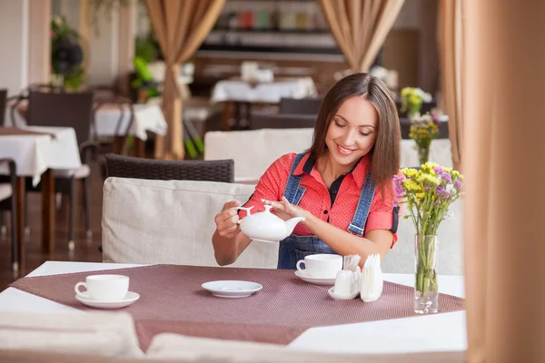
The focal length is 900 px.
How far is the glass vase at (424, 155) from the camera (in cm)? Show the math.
Edge pixels: (420, 147), (420, 165)
Physical size ≈ 8.9 cm
Size in pixels = 165 − 147 = 18 px
Distance = focal length × physical size ÷ size in pixels = 900 × 8.9 ÷ 18 = 445.0 cm
